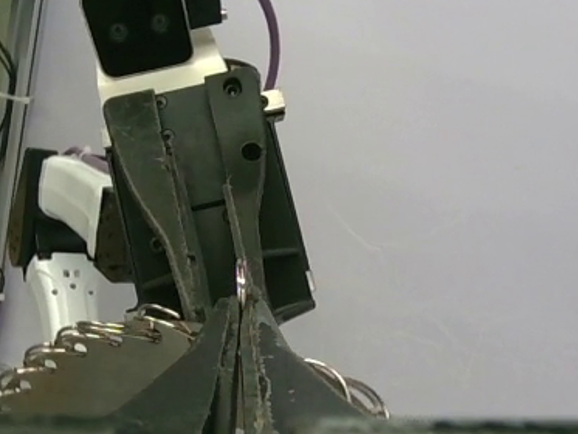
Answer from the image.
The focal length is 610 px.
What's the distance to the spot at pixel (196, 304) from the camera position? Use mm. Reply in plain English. Judging by eye, the spot at pixel (196, 304) is 173 mm from the camera.
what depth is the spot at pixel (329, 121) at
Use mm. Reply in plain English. The estimated depth of the spot at pixel (329, 121) from the camera is 716 mm.
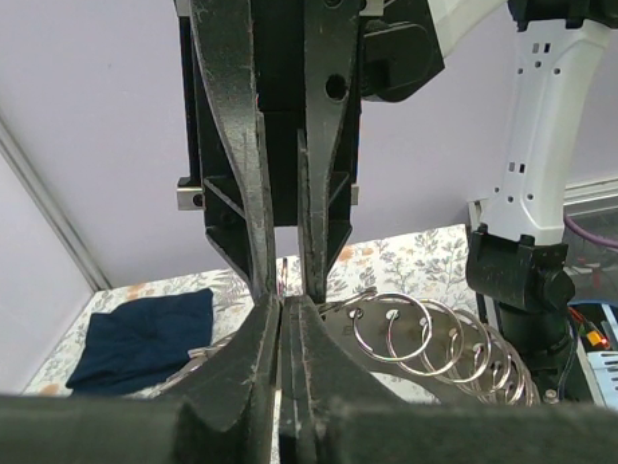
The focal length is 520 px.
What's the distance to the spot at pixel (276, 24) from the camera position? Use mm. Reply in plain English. Judging by eye, the spot at pixel (276, 24) is 184 mm from the camera.
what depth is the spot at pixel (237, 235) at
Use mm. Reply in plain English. The estimated depth of the spot at pixel (237, 235) from the camera is 206 mm.
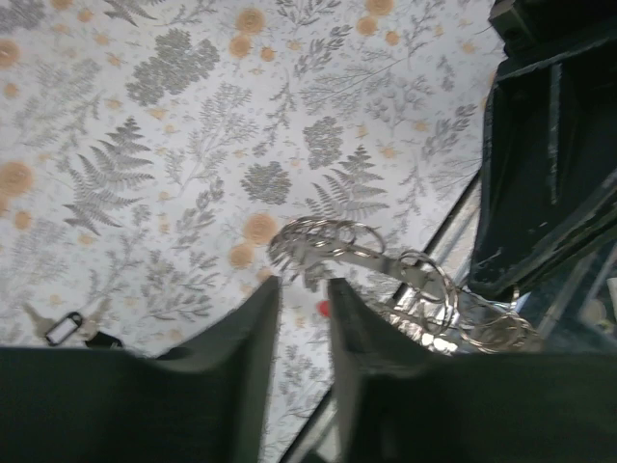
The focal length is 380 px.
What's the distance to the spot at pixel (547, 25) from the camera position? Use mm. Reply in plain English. Judging by eye, the spot at pixel (547, 25) is 127 mm from the camera.
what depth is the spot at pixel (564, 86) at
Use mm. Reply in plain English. The estimated depth of the spot at pixel (564, 86) from the camera is 121 mm.
